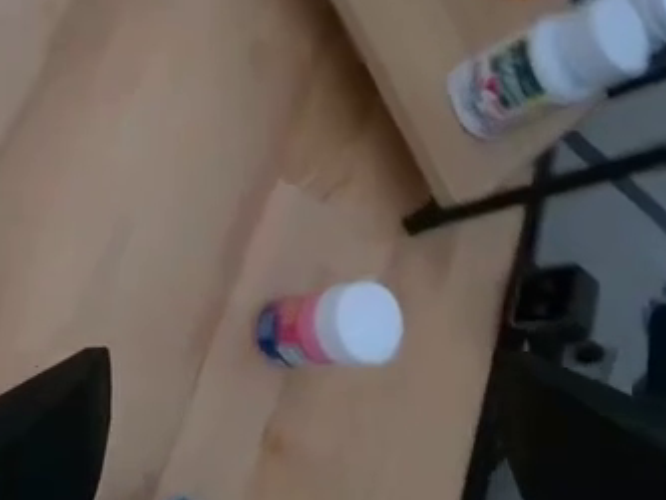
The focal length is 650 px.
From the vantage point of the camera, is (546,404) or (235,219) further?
(235,219)

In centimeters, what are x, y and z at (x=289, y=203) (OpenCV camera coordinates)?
(-2.6, -2.7, 38.1)

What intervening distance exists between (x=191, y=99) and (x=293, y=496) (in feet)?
0.736

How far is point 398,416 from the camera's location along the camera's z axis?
15.82 inches

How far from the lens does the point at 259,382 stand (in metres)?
0.348

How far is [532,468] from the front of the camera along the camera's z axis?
97 mm

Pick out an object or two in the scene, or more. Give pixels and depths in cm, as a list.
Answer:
- pink bottle (327, 328): 29.9 cm

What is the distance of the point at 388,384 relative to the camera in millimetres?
401

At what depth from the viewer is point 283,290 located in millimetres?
368

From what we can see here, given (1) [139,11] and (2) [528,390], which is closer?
(2) [528,390]

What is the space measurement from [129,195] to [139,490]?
0.146 meters

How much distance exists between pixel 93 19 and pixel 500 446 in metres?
0.361

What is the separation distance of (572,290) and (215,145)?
0.246 m

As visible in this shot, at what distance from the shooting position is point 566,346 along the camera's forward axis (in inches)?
17.10

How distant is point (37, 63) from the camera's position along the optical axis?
0.306 metres

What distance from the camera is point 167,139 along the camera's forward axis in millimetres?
341

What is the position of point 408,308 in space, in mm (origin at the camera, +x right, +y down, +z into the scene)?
(46, 37, 422)

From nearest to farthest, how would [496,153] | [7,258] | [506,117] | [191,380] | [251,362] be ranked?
[7,258], [191,380], [251,362], [506,117], [496,153]
